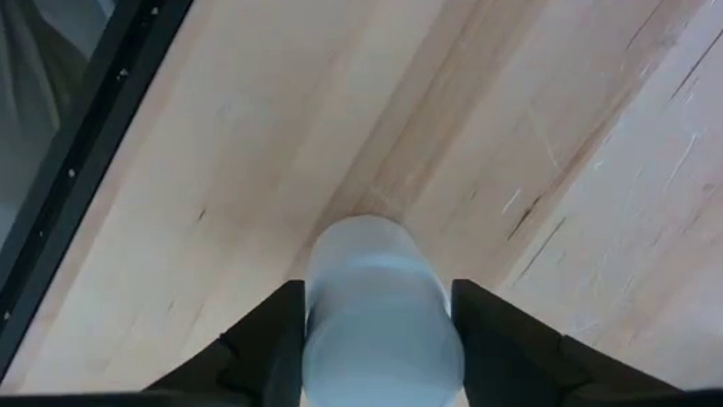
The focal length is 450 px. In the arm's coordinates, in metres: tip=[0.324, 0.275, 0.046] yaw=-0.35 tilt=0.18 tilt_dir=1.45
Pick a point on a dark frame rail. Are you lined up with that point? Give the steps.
Dark frame rail: pixel (72, 176)
Spot straight below the gripper: (387, 304)
Gap right in the image ≈ -0.107 m
Gap up in the image ≈ 0.028 m
Image right, in the arm's axes = (cos(yaw), sin(yaw)) = (cos(-0.35), sin(-0.35)) = (0.939, -0.343)
Image up, in the arm's axes = (-sin(yaw), cos(yaw)) = (0.343, 0.939)
Move = gap right × image right + gap up × image up = -0.107 × (0.939, -0.343) + 0.028 × (0.343, 0.939) = (-0.091, 0.063) m
New position = tip + move = (0.324, 0.275) + (-0.091, 0.063) = (0.233, 0.338) m
Distance to move = √((-0.091)² + 0.063²) = 0.111 m
Lined up (within 0.02 m)? 0.111 ≥ 0.02, so no
